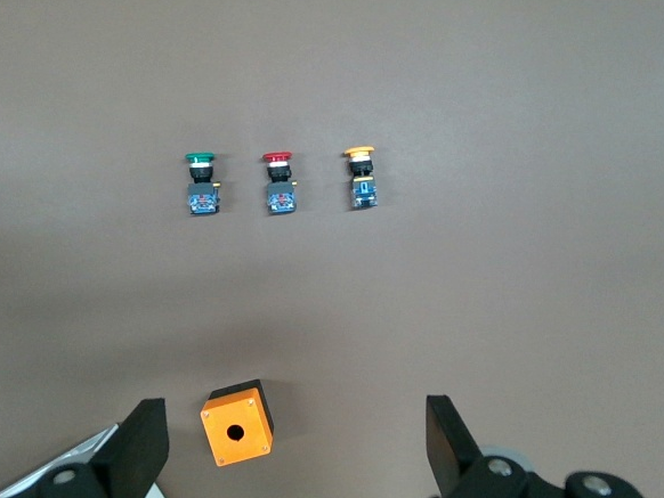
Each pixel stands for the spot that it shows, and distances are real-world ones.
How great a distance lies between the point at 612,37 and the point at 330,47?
0.374 meters

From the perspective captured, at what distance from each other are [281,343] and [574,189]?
17.91 inches

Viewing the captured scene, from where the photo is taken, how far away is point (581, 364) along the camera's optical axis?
63.2 cm

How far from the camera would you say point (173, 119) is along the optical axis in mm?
575

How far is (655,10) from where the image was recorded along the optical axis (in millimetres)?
579

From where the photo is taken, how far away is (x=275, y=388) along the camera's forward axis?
62.2 centimetres

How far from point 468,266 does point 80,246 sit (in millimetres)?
530

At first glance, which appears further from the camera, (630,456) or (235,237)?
(630,456)

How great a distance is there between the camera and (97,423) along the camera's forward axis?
618 millimetres

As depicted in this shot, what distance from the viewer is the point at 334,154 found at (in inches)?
23.11

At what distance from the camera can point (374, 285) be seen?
61.0cm

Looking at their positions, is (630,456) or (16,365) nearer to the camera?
(16,365)

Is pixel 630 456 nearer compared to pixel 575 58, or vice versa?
pixel 575 58

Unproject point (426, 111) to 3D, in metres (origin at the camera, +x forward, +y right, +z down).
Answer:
(0.584, 0.125, -0.183)

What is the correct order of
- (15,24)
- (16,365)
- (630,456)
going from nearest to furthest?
(15,24) → (16,365) → (630,456)

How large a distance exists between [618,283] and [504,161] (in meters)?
0.239

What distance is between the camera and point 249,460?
634 millimetres

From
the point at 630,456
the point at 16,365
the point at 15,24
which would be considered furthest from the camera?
the point at 630,456

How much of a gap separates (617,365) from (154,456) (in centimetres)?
68.7

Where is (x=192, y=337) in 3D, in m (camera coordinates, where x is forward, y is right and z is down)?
(0.610, -0.194, 0.123)

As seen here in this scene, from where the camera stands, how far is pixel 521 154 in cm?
59.5

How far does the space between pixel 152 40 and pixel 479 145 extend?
45.2 cm

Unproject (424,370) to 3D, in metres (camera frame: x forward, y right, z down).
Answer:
(0.626, 0.131, 0.172)
